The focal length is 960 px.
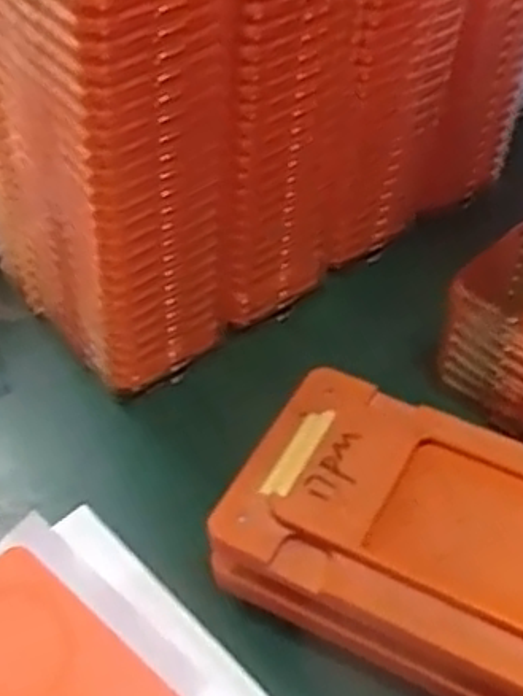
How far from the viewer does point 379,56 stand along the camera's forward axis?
1.668ft

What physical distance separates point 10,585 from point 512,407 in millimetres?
256

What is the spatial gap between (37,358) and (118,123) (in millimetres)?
221

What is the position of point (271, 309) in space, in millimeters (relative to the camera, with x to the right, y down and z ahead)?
(6, -25, 600)

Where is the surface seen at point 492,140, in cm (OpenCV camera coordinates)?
(15.5, -13.9, 63.7)

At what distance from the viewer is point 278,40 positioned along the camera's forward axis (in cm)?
45.2

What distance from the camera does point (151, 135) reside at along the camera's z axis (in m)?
0.44

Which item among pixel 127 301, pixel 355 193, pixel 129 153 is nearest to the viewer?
pixel 129 153

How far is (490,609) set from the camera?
411 millimetres

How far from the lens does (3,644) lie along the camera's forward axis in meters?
0.43

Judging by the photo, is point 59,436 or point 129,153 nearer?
point 129,153

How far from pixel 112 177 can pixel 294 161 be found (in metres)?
0.12

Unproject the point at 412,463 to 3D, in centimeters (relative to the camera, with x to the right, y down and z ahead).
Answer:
(7.0, 5.3, 44.6)

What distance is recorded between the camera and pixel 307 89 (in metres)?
0.49

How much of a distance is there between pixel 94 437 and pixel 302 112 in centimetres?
21.9

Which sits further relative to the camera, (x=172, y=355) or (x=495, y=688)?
(x=172, y=355)

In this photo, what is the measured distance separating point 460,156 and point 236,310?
0.19 meters

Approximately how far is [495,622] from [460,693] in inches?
1.38

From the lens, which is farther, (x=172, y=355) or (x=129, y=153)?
(x=172, y=355)

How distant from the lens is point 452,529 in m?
0.43

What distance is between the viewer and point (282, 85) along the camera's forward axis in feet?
1.57

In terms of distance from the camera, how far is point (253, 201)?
1.737 ft

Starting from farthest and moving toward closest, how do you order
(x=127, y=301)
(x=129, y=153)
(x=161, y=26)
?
(x=127, y=301) > (x=129, y=153) > (x=161, y=26)
